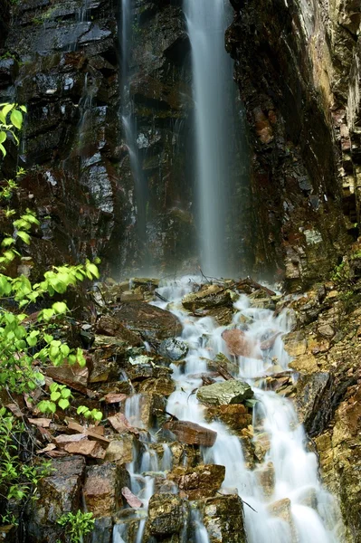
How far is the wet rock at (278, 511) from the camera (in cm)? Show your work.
Edge pixels: (286, 497), (286, 522)
Real size ≈ 30.8 cm
Size in the image = 522 − 497 = 25 px
Focal length ≈ 430 px
Depth = focal length × real size ÷ size in the image = 430 × 30.8 ÷ 25 = 529.8 cm
